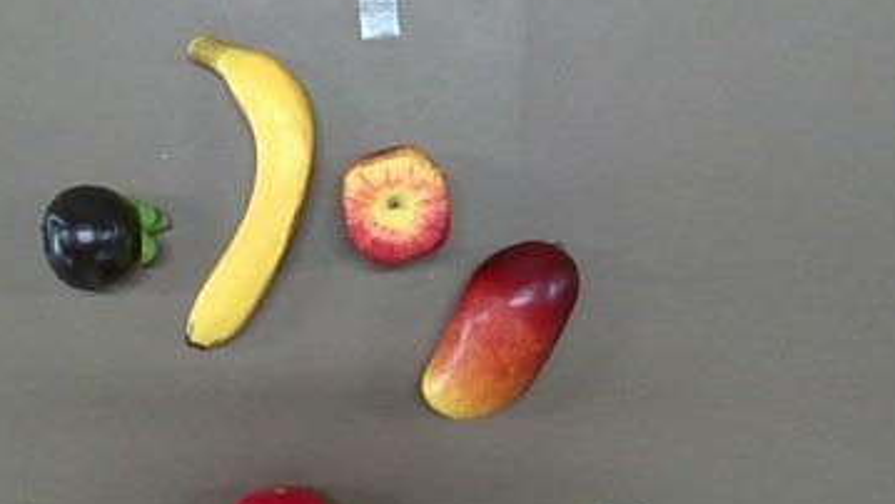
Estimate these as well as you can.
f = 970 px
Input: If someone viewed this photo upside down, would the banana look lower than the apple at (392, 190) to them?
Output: Yes
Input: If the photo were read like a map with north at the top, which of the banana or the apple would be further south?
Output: The apple
